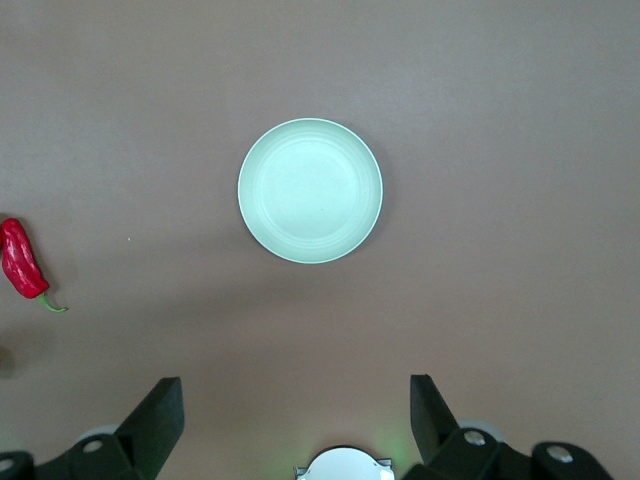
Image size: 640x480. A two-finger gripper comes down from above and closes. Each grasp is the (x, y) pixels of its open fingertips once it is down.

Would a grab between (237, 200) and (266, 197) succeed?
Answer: Yes

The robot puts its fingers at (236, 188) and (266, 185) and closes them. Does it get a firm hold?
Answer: Yes

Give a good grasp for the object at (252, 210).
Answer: [[345, 202], [386, 205]]

